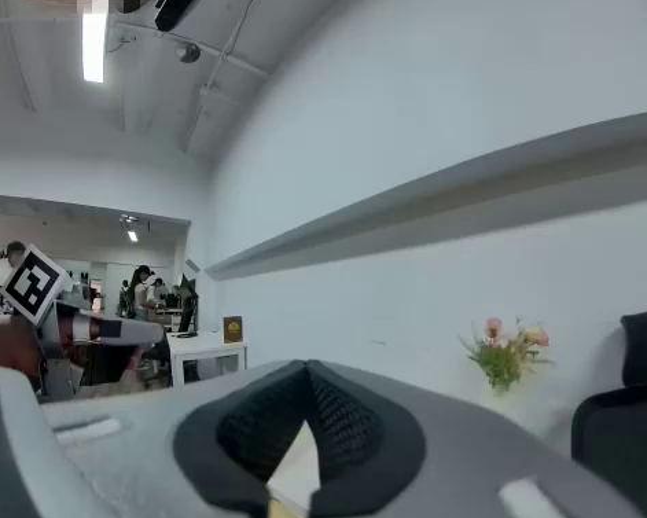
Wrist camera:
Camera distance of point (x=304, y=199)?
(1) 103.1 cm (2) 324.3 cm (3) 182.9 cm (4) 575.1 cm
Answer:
1
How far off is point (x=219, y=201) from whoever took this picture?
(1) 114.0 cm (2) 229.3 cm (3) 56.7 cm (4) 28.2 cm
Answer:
2
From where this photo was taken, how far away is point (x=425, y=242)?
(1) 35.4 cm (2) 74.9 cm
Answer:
2
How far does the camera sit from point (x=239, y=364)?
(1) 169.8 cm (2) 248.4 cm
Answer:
1
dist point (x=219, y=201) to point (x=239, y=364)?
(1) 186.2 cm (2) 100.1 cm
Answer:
1
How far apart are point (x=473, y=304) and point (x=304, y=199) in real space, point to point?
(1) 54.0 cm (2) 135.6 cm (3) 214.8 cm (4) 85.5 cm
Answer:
4
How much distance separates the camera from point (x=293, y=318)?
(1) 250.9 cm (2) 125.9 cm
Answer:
2
